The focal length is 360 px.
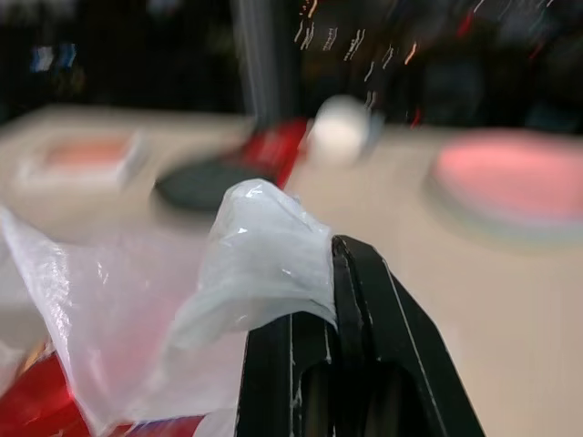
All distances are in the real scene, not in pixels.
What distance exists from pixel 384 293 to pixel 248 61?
2.736 ft

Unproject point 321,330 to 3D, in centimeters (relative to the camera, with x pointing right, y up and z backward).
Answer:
(0.6, -1.9, -6.0)

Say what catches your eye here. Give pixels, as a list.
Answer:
- pink plates (511, 177)

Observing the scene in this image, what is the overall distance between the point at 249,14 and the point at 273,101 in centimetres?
20.0

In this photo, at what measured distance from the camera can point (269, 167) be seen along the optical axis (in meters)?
0.494

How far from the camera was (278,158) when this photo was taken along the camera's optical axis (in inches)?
20.12

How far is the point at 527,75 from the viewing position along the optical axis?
2.818ft

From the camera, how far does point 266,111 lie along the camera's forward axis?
0.880m

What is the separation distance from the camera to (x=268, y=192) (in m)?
0.094

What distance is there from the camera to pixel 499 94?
2.876 ft

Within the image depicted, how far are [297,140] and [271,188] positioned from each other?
0.473 m

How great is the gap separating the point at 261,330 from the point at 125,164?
1.733 ft

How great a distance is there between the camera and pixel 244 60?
815 mm

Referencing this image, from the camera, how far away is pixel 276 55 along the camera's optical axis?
829mm

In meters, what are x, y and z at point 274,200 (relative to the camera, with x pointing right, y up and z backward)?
(-0.003, 0.004, -0.090)
